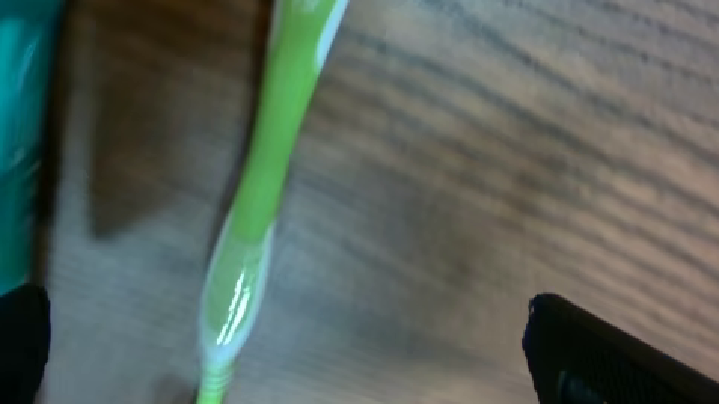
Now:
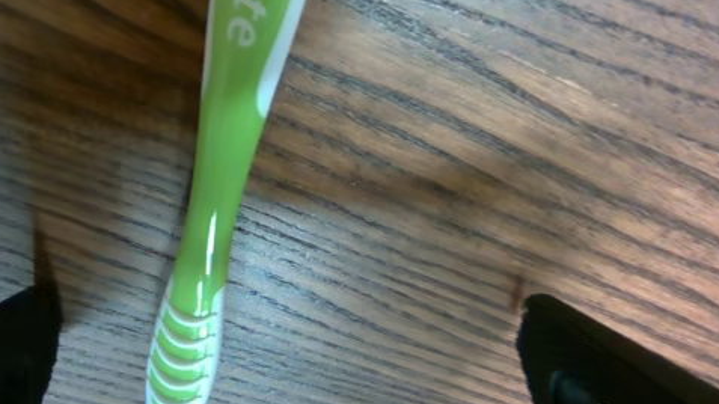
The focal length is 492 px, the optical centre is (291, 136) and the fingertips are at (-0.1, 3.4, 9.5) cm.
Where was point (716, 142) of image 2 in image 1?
[706, 116]
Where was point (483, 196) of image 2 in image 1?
[499, 157]
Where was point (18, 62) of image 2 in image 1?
[111, 23]
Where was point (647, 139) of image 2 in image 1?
[644, 110]
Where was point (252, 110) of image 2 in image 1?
[307, 72]
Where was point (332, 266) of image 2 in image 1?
[365, 213]
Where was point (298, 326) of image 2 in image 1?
[330, 274]
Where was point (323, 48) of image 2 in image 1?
[368, 20]
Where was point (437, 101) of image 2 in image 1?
[462, 70]
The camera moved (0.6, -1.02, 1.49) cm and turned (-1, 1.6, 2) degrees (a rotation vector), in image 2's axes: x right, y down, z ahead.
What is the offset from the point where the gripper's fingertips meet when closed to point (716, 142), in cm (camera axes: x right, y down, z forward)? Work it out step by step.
In image 1: (706, 116)
Lens distortion: small
With the camera's turn undone = (706, 116) rotated by (1, -1.6, -2) degrees = (682, 94)
Disparity in y = 94 - 142 = -48 px
Pixels from centre = 94 - 136 = -42 px
Depth = (focal length * move down - pixels from centre * move ahead) / disparity = (492 * (-1.02) - (-42) * 1.49) / (-48) = (-501.84 - (-62.58)) / (-48) = -439.26 / (-48) = 9.2 cm
Right of the camera = (x - centre x) * depth / focal length = (716 - 291) * 9.2 / 492 = 7.9 cm
Down from the camera = (y - centre y) * depth / focal length = (142 - 136) * 9.2 / 492 = 0.1 cm
Offset = (right, down, depth) - fingertips = (7.9, 0.1, 9.2) - (-0.1, 3.4, 9.5) = (8.0, -3.3, -0.3) cm
Between the fingers? no
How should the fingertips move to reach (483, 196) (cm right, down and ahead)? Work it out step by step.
In image 1: (499, 157)
Lens distortion: small
With the camera's turn undone = (499, 157) rotated by (1, -1.6, -2) degrees = (483, 141)
Disparity in y = 141 - 196 = -55 px
Pixels from centre = 141 - 136 = 5 px
Depth = (focal length * move down - pixels from centre * move ahead) / disparity = (492 * (-1.02) - 5 * 1.49) / (-55) = (-501.84 - 7.45) / (-55) = -509.29 / (-55) = 9.3 cm
Right of the camera = (x - centre x) * depth / focal length = (483 - 291) * 9.3 / 492 = 3.6 cm
Down from the camera = (y - centre y) * depth / focal length = (196 - 136) * 9.3 / 492 = 1.1 cm
Offset = (right, down, depth) - fingertips = (3.6, 1.1, 9.3) - (-0.1, 3.4, 9.5) = (3.7, -2.3, -0.2) cm
Between the fingers? no
